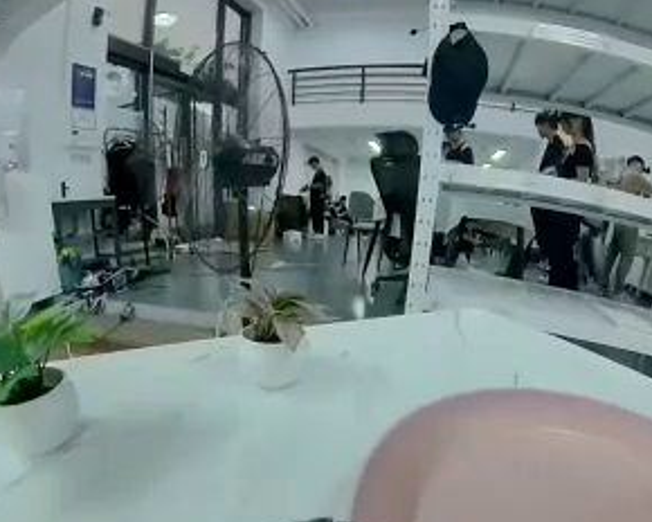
Input: Depth ordering question: the point at (120, 257) in front of the point at (417, 394) relative to the camera? Return JSON.
Output: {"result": false}
Input: Camera distance of the point at (578, 111) (centimetres)? Return JSON.
Output: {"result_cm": 123.7}
Input: What is the direct line distance between the point at (57, 505) and the point at (578, 111) (centimetres)? Return JSON.
Output: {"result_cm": 180.1}
Input: Is the separation between the point at (421, 226) and the camera under 39 centimetres? Return JSON.
Output: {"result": false}
Input: closer one? the point at (502, 435) / the point at (57, 505)
Return JSON.
Output: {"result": "point at (57, 505)"}
Input: The point at (603, 113): more than 84 centimetres from the lens or not? Return JSON.
Output: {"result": true}
